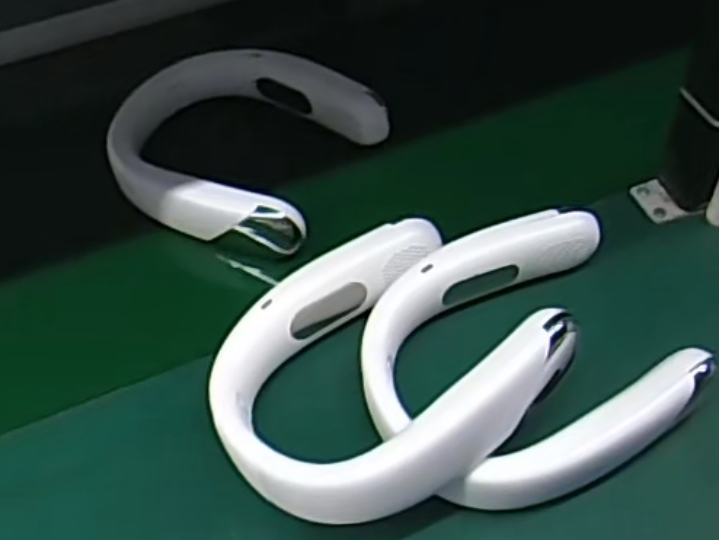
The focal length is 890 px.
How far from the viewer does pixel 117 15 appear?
969 millimetres

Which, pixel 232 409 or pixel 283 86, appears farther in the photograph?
pixel 283 86

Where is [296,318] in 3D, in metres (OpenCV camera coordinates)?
(-0.043, 0.033, 0.621)

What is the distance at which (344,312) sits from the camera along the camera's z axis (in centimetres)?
63.9

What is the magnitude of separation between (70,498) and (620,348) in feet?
1.25

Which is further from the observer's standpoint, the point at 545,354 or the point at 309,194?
the point at 309,194

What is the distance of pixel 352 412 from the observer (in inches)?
23.83

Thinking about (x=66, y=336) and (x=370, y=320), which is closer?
(x=370, y=320)

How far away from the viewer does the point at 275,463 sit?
52.7 centimetres

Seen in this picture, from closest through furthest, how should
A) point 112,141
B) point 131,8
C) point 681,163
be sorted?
point 681,163
point 112,141
point 131,8

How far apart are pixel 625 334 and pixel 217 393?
0.964 ft

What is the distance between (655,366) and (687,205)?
8.09 inches

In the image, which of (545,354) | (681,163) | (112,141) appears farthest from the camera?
(112,141)

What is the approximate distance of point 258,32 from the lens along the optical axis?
70.76 inches

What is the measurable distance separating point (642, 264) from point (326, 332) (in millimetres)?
265

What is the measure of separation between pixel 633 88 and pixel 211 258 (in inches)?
14.53

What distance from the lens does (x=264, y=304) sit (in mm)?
623

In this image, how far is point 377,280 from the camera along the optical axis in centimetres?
63.8

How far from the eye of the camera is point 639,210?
730 mm

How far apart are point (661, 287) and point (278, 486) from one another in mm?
369

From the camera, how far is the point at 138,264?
747 millimetres

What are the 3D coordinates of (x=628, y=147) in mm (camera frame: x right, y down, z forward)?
(222, -101, 718)

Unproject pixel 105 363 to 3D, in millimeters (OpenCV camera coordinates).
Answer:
(-207, 76, 749)
